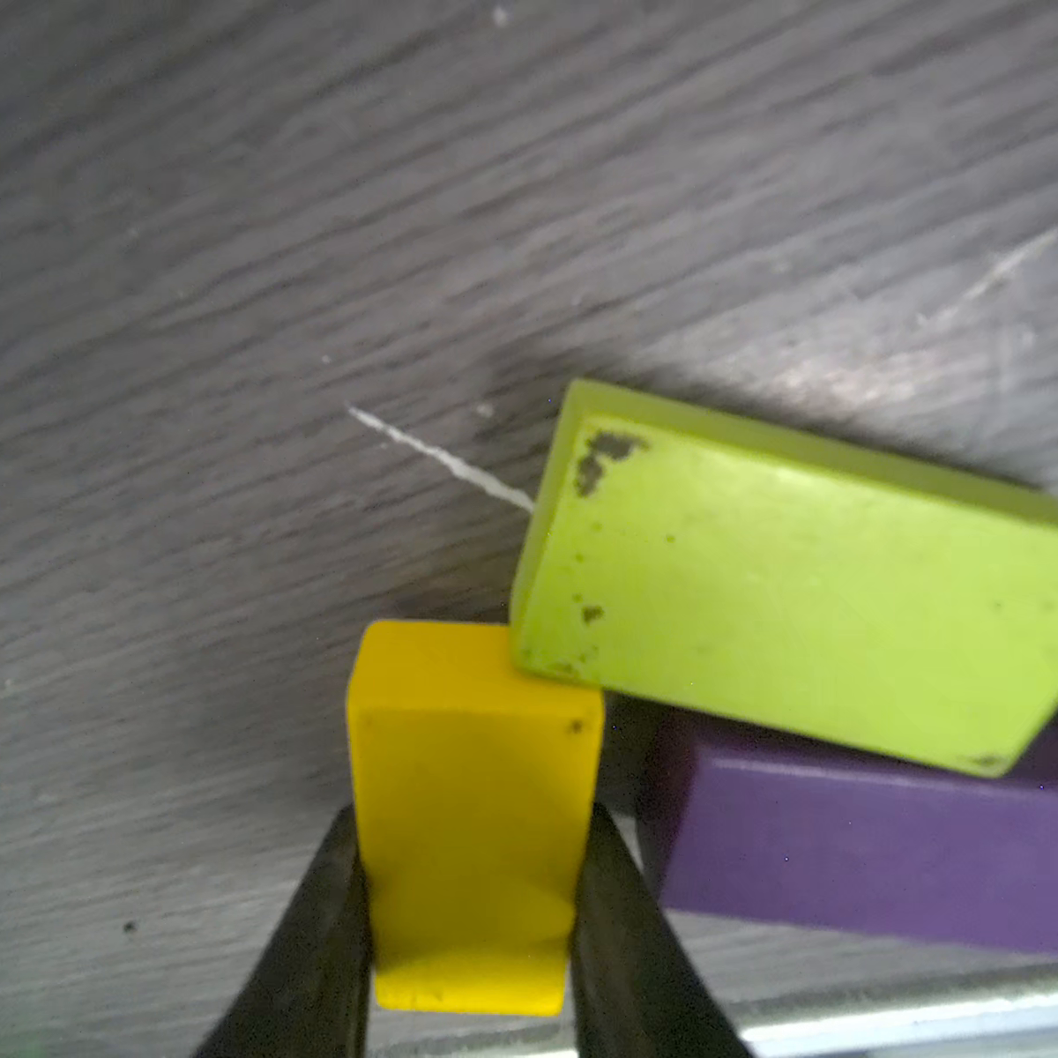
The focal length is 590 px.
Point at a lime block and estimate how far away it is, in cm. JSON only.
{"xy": [823, 586], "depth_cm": 6.1}
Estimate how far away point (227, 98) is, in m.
0.060
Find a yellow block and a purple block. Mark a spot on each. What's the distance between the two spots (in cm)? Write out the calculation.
Yellow block: at (472, 733), depth ~ 6.7 cm
Purple block: at (916, 843), depth ~ 7.5 cm
Offset in the image plane ~ 5.9 cm
Depth offset = 7.5 - 6.7 = 0.8 cm
Straight-line distance = sqrt(offset in the image plane**2 + depth offset**2) = sqrt(5.9**2 + 0.8**2) = 6.0 cm
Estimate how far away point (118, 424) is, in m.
0.075
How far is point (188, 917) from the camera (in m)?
0.115
